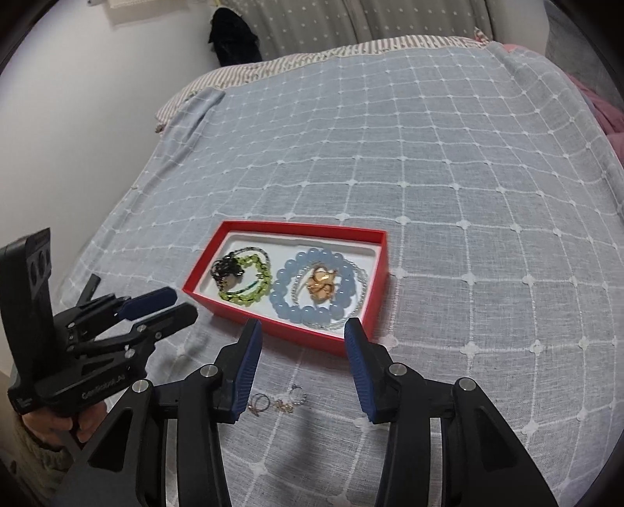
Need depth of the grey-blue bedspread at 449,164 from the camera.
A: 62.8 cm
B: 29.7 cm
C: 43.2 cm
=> B
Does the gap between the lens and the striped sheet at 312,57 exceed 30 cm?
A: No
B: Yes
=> B
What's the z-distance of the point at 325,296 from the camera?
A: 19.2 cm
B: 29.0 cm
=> A
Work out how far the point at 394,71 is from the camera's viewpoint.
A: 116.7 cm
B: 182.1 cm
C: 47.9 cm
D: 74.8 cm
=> C
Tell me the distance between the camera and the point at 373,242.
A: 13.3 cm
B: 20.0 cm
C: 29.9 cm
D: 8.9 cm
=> B
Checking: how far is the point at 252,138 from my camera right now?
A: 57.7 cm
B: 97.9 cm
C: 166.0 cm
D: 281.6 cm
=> A
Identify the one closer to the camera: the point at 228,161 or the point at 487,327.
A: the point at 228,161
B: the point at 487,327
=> B
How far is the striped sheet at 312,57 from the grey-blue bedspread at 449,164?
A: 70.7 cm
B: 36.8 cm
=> A
